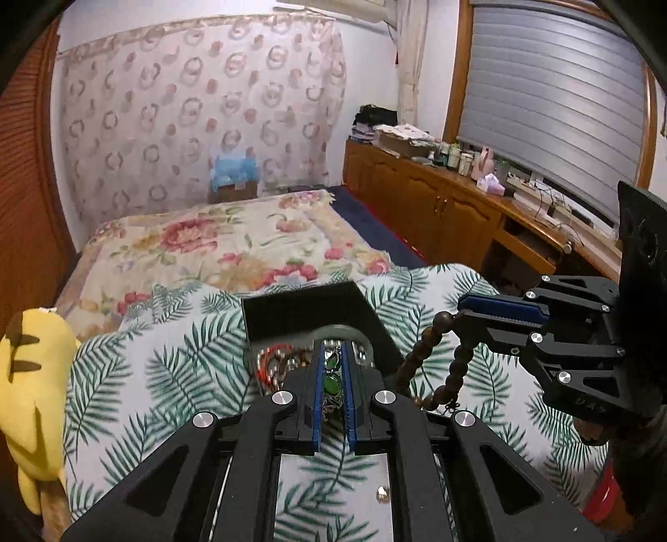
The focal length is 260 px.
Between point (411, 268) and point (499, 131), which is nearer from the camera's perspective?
point (411, 268)

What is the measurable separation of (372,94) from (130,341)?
240.7 cm

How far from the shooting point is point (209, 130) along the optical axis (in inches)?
57.87

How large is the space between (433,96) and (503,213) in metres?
1.242

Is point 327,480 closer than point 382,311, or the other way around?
point 327,480

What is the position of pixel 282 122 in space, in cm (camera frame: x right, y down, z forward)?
(-38.8, -125.8, 168.3)

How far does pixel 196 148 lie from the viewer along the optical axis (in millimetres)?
1497

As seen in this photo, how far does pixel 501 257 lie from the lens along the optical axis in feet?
4.098

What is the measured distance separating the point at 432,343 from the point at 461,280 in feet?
1.049

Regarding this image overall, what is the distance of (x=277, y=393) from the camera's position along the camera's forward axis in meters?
0.081

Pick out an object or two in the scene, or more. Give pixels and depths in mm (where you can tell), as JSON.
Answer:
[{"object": "black box", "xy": [309, 308], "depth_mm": 286}, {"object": "green-stone chain", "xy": [332, 375]}]

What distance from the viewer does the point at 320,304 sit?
0.950 ft

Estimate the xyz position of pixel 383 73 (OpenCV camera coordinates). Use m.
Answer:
(0.452, -1.870, 1.676)

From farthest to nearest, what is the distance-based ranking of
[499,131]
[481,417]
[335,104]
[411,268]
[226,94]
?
[335,104] → [226,94] → [499,131] → [411,268] → [481,417]

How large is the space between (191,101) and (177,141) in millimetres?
321

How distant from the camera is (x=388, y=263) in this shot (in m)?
0.929

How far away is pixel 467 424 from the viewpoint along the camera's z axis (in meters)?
0.063

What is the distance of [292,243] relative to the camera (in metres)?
0.979
